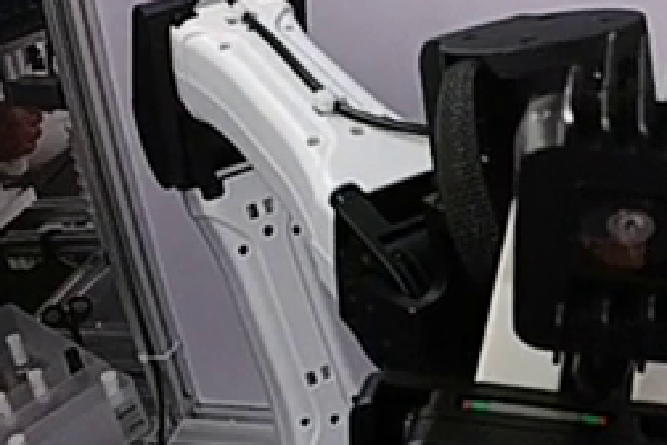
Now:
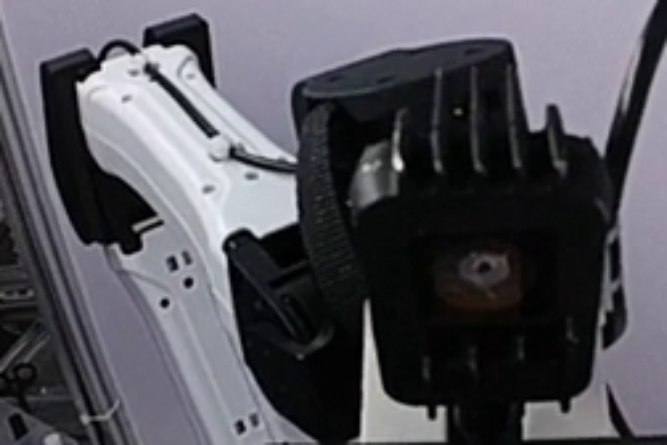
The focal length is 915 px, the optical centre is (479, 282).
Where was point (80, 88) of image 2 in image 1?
[175, 33]
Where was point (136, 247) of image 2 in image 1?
[217, 193]
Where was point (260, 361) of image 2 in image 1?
[361, 315]
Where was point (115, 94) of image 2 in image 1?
[211, 41]
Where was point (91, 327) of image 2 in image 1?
[156, 266]
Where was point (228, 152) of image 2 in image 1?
[333, 106]
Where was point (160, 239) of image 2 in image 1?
[244, 186]
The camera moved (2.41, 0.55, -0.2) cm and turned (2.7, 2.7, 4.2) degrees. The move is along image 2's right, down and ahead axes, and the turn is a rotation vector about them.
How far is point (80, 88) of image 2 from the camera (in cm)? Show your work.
Match in image 1: (175, 33)
Lens distortion: too large to triangulate
Estimated depth ≈ 42.4 cm
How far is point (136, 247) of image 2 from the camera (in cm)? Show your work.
Match in image 1: (217, 193)
Lens distortion: too large to triangulate
Estimated depth ≈ 48.2 cm
